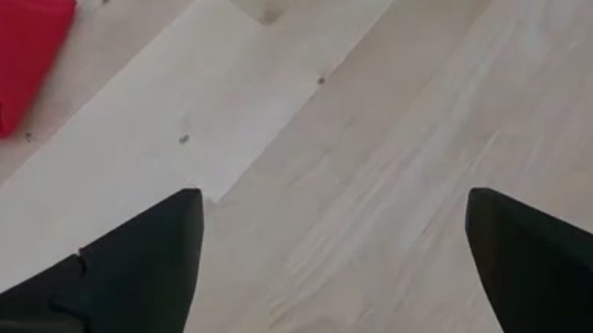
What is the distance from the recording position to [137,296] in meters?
0.073

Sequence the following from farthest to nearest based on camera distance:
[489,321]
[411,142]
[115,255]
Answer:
[411,142] → [489,321] → [115,255]

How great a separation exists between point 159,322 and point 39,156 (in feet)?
0.726

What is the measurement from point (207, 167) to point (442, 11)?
17.2 centimetres

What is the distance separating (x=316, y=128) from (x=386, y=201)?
2.18 inches

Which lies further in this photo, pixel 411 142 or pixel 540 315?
pixel 411 142

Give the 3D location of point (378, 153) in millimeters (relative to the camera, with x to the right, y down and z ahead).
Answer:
(46, -8, 281)

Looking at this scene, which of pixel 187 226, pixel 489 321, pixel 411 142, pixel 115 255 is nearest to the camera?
pixel 115 255

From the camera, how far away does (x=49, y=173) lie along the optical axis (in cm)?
26.7

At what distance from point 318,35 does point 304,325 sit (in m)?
0.163

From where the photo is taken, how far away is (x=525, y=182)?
0.926 feet

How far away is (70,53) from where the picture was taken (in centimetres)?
28.5

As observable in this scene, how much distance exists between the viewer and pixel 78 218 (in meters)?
0.262

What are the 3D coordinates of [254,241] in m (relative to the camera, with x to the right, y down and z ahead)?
(-0.022, 0.039, 0.265)

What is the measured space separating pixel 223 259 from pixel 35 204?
0.336ft

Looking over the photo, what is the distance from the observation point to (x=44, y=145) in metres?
0.270

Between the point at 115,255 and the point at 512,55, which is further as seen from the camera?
the point at 512,55

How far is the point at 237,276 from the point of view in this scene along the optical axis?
260mm

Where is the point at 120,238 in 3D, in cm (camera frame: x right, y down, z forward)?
(-2.8, 1.1, 8.0)

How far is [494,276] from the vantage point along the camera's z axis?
9.7 cm

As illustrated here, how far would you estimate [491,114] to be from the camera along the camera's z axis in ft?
0.956

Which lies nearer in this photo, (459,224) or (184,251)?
(184,251)

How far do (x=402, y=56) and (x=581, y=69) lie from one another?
111mm
